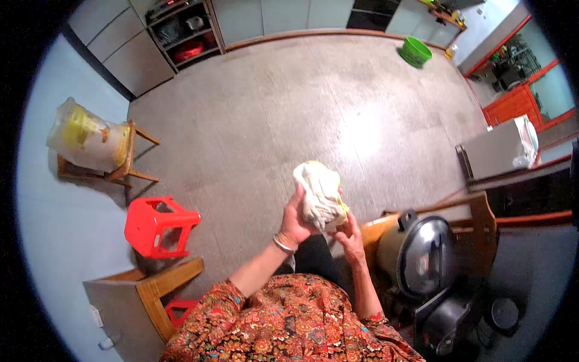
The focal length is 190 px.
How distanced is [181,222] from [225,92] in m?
1.208

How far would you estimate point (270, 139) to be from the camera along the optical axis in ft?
4.550

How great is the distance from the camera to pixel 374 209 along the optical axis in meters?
1.371

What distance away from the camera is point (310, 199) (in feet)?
1.205

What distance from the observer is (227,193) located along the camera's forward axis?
4.324 feet

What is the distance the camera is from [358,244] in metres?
0.417

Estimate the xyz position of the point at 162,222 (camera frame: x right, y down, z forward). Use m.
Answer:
(-0.814, 0.229, 0.850)

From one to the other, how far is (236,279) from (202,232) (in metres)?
1.106

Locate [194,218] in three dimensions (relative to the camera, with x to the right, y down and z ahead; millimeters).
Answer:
(-795, 260, 1211)

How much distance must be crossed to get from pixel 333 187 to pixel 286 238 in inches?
5.79

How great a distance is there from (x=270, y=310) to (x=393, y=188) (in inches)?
56.62

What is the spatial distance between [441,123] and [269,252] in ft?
7.034

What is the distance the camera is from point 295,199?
36.8cm

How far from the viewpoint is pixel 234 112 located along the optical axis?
1.435 meters

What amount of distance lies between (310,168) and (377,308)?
380 mm

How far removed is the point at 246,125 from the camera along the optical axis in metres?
1.409

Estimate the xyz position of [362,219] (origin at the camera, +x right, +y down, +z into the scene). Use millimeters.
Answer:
(478, 282, 1381)

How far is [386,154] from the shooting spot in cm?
145.9
